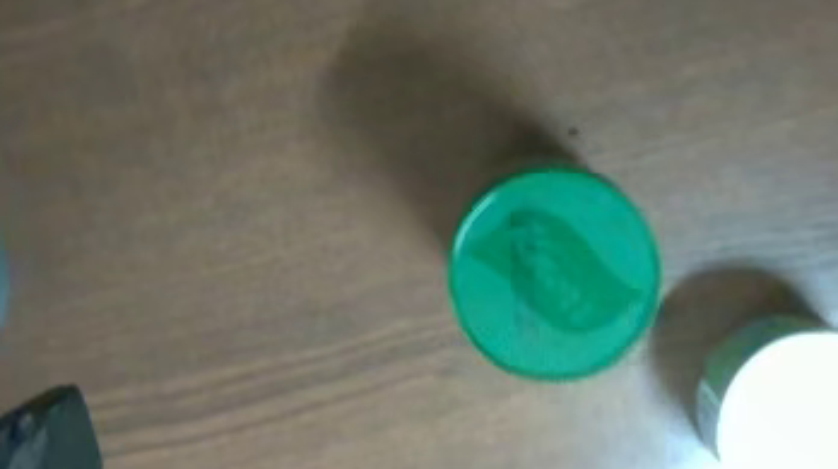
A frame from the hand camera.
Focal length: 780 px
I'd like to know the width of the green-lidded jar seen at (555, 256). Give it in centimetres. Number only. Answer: 6.4
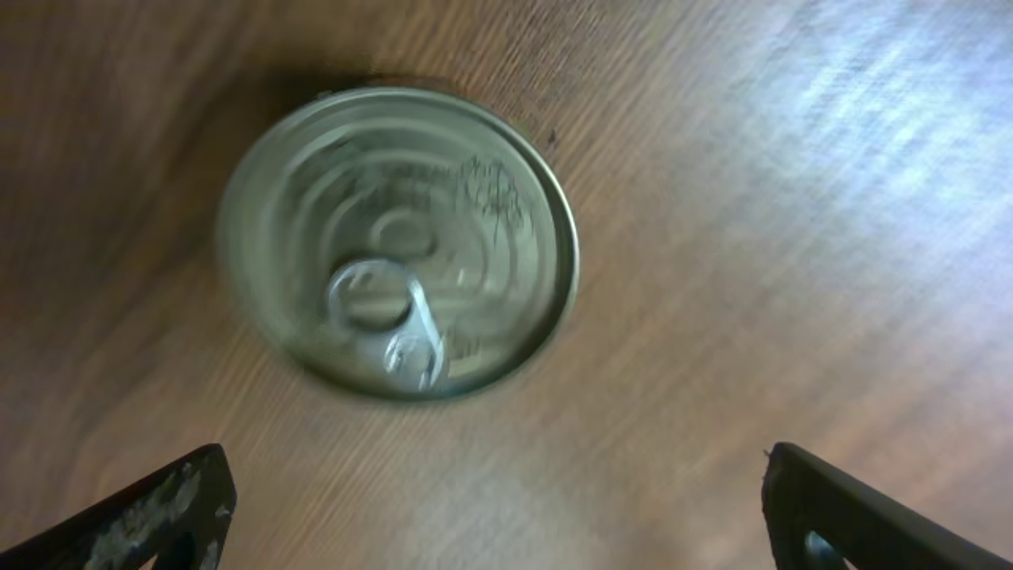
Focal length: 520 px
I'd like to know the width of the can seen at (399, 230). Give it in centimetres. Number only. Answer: 7.4
